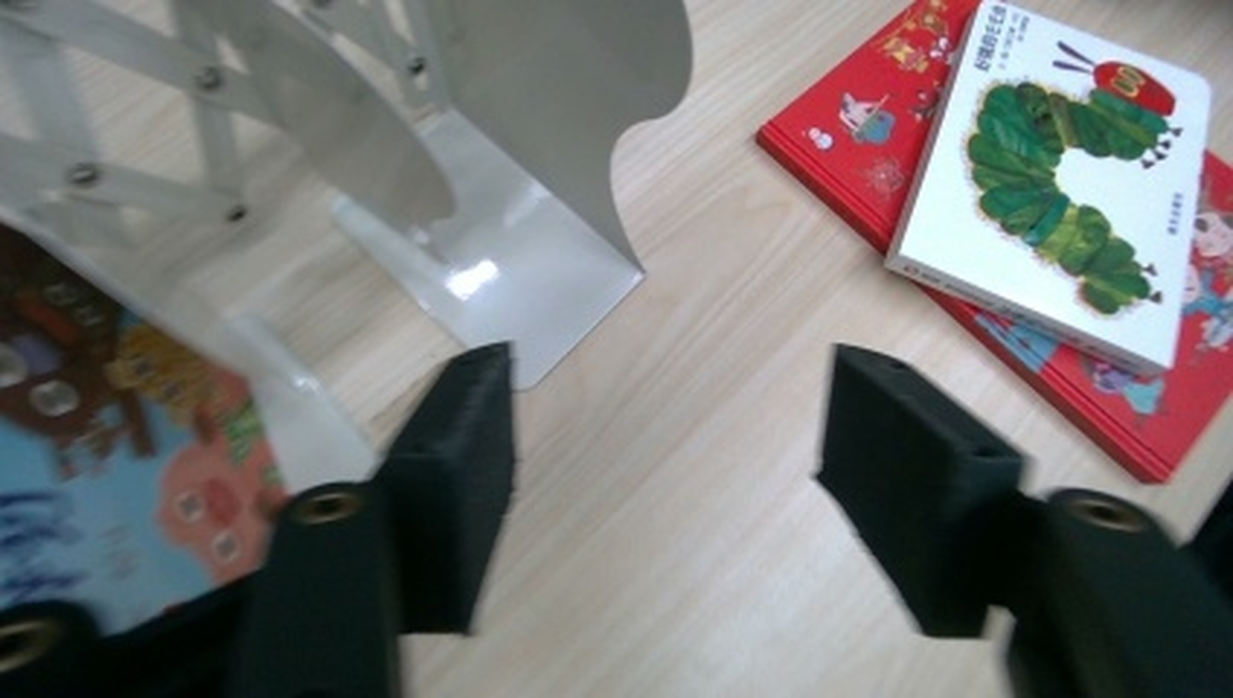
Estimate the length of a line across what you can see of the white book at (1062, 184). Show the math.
Physical span ≈ 12.9 cm
Opposite edges: (931, 137), (1191, 231)
Span in pixels = √((1191 - 931)² + (231 - 137)²) = 276 px
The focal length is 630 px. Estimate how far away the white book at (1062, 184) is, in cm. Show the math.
Depth = focal length × physical span / span in pixels = 630 × 12.9 / 276 = 29.4 cm
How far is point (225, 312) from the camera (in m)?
0.29
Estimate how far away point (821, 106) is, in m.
0.33
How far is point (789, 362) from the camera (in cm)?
29.5
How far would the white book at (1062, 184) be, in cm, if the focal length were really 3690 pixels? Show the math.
Depth = focal length × physical span / span in pixels = 3690 × 12.9 / 276 = 172.5 cm
